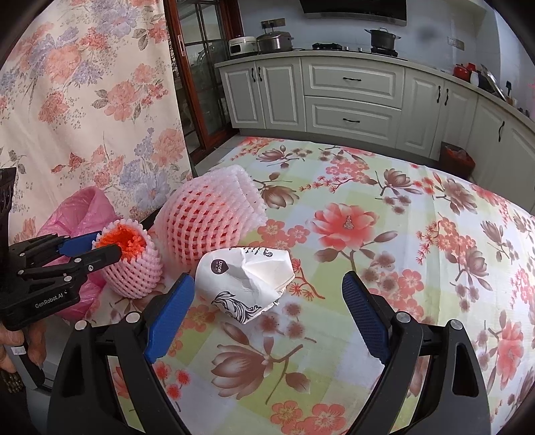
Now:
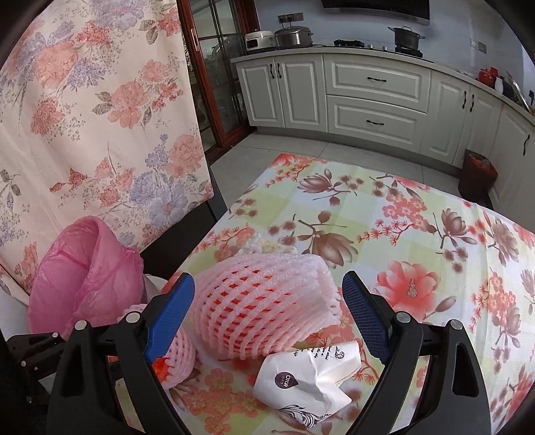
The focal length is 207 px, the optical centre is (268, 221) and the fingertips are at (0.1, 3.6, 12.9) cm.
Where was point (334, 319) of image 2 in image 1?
[261, 221]
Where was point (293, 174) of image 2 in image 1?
[253, 151]
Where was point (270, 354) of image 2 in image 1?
[210, 251]
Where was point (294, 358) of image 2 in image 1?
[228, 251]
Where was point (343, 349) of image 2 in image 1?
[271, 251]
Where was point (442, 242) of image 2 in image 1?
[382, 191]
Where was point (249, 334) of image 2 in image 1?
[195, 238]
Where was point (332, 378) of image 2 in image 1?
[262, 275]
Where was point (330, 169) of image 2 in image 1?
[285, 145]
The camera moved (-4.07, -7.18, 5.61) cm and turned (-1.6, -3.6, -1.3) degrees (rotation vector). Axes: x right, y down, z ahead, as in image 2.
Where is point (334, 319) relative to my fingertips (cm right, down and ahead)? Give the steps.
In image 1: (261, 221)
Lens distortion: too large to triangulate
Depth by eye ≈ 12.0 cm
Right of the camera ≈ 4.3 cm
Down from the camera ≈ 6.5 cm
Offset = (right, down, depth) - fingertips = (4.3, 6.5, 12.0) - (0.1, 3.6, 12.9) = (4.2, 2.9, -0.9) cm
Between the fingers? no
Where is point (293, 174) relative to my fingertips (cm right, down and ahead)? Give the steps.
In image 1: (253, 151)
Lens distortion: too large to triangulate
Depth by eye ≈ 32.3 cm
Right of the camera = (x - centre x) · depth / focal length = (293 - 268) · 32.3 / 207 = 3.9 cm
Down from the camera = (y - centre y) · depth / focal length = (174 - 221) · 32.3 / 207 = -7.3 cm
Offset = (right, down, depth) - fingertips = (3.9, -7.3, 32.3) - (0.1, 3.6, 12.9) = (3.8, -10.9, 19.4) cm
Between the fingers? no
